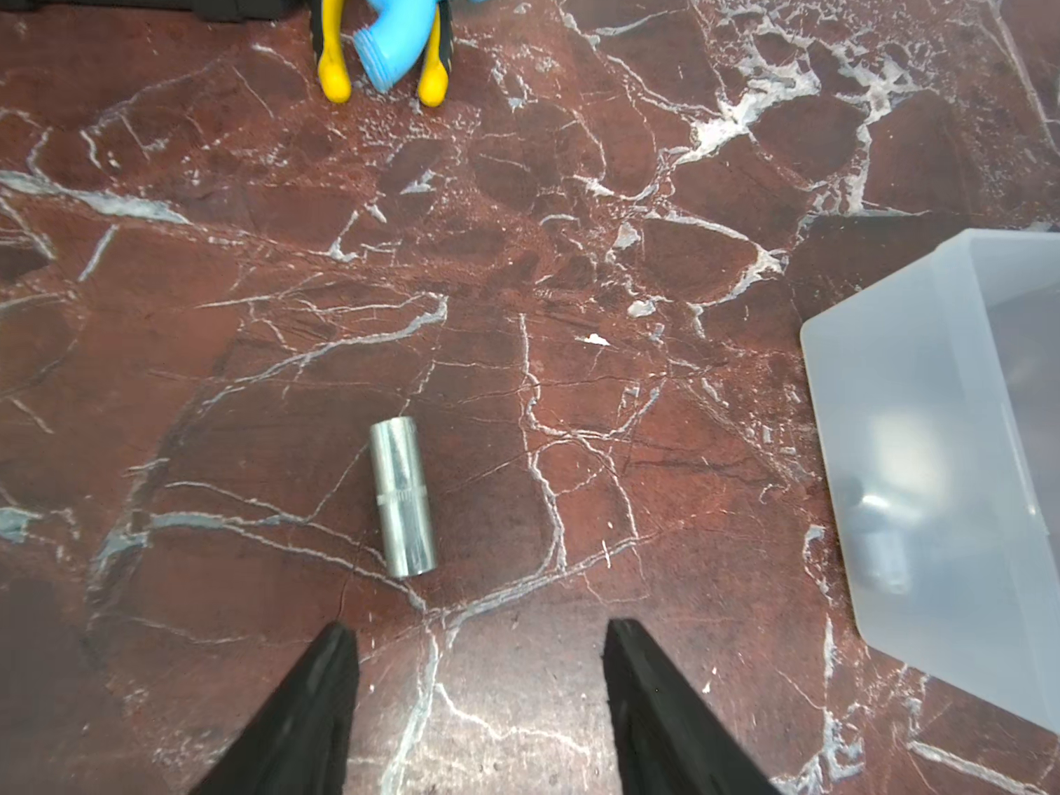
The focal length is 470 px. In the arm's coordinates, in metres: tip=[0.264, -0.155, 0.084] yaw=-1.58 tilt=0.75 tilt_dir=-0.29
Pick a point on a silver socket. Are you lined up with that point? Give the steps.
Silver socket: pixel (404, 508)
Spot straight below the gripper: (427, 579)
Offset right in the image ≈ -0.010 m
Offset up in the image ≈ 0.023 m
Image right, in the arm's axes = (cos(yaw), sin(yaw)) = (cos(-1.58), sin(-1.58)) = (-0.009, -1.000)
Image up, in the arm's axes = (-sin(yaw), cos(yaw)) = (1.000, -0.009)
Move = offset right * image right + offset up * image up = -0.010 * (-0.009, -1.000) + 0.023 * (1.000, -0.009) = (0.023, 0.010) m
Target = tip + move = (0.264, -0.155) + (0.023, 0.010) = (0.287, -0.145) m
Length of the move = sqrt(0.023^2 + 0.010^2) = 0.025 m
Lined up (within 0.02 m)? 0.025 >= 0.02, so no
